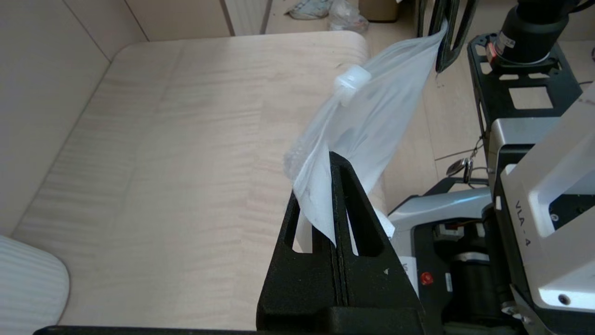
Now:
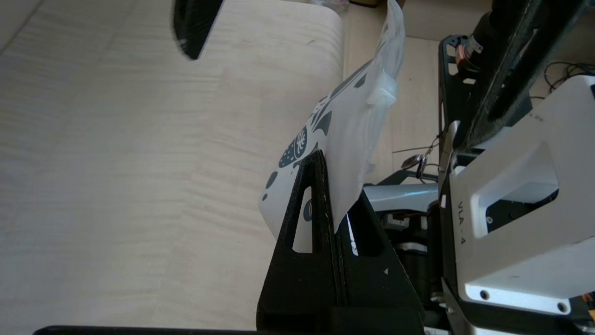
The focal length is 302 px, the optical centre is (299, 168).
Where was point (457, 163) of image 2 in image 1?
[507, 161]
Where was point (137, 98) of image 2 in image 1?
[190, 139]
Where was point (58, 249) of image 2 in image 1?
[138, 280]
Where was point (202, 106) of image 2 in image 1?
[248, 138]
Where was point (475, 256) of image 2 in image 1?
[544, 257]
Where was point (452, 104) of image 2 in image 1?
[491, 103]
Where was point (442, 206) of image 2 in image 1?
[498, 208]
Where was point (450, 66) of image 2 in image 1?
[482, 65]
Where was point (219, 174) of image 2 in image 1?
[271, 198]
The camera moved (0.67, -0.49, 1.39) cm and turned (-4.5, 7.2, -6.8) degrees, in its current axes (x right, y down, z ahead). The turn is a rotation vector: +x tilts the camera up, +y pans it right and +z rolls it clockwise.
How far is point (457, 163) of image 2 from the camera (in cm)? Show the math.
Same point in image 1: (507, 161)
Lens distortion: small
Corrected for the turn = (507, 161) rotated by (4.5, -7.2, 6.8) degrees = (456, 159)
Disparity in y = 159 - 163 = -4 px, too small to triangulate
Depth by eye: about 50.1 cm
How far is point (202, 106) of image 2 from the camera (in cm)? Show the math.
Same point in image 1: (248, 138)
Lens distortion: small
Corrected for the turn = (248, 138) rotated by (4.5, -7.2, 6.8) degrees = (213, 104)
Disparity in x = 213 - 202 = 11 px
Pixels from centre = 213 - 299 = -86 px
Depth = (focal length * move right - pixels from centre * move ahead) / disparity = (302 * 0.67 - (-86) * 1.39) / 11 = (202.34 - (-119.54)) / 11 = 321.88 / 11 = 29.3 cm
